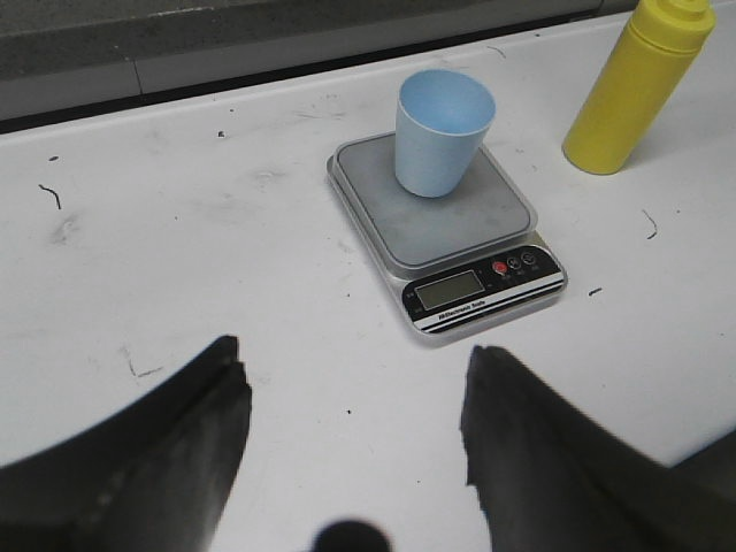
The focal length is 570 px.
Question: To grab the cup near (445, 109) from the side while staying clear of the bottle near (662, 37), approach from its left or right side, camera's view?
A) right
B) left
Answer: B)

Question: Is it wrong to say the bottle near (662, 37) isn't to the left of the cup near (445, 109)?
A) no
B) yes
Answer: A)

